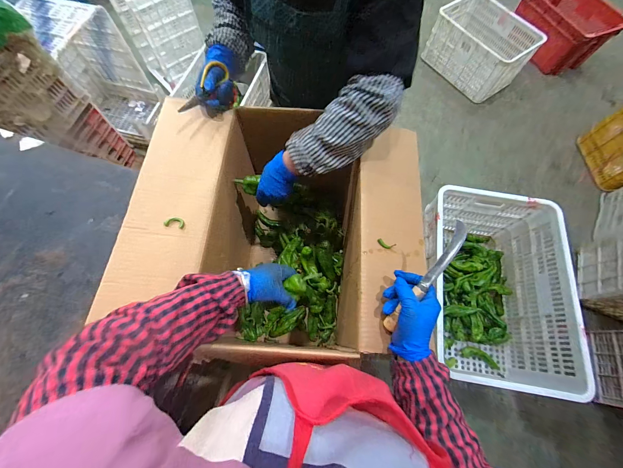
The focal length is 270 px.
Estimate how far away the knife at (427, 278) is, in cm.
42.4
